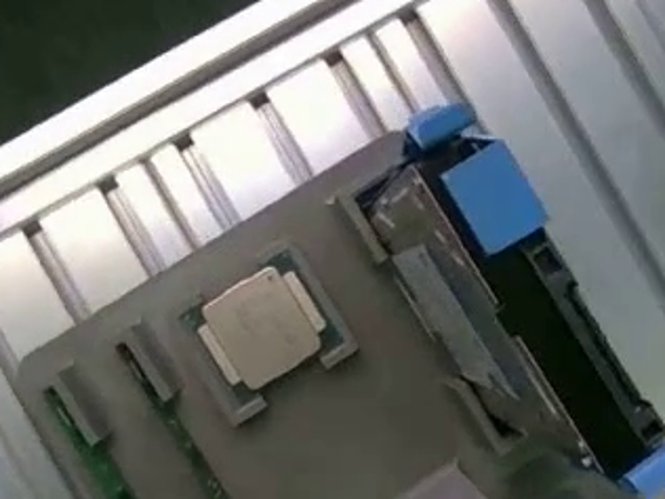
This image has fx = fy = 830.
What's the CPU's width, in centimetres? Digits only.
3.8
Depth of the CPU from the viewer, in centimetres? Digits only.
35.9
